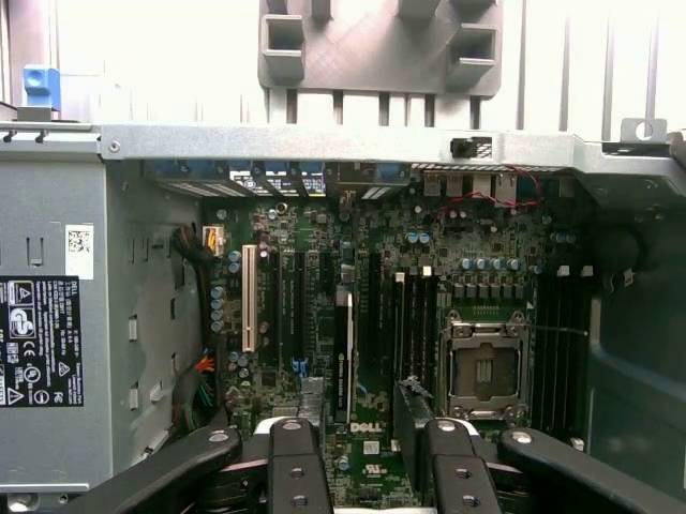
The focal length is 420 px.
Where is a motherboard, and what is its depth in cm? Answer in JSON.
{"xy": [348, 299], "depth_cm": 28.1}
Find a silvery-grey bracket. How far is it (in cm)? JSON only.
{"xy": [436, 47], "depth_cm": 35.8}
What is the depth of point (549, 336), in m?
0.359
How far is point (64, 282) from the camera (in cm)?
20.0
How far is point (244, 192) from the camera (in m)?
0.308
